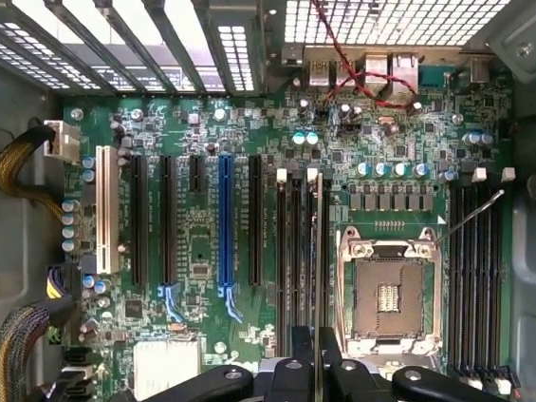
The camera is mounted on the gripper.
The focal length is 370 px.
<question>To pick up the processor socket, how wide is it across?</question>
<answer>8 centimeters</answer>
<question>Tell me how far into the scene the processor socket sits, measured from the camera.</question>
<answer>27 centimeters</answer>
<question>How far is the motherboard at (x=199, y=124) to the ram at (x=317, y=265)?</question>
<answer>13 centimeters</answer>
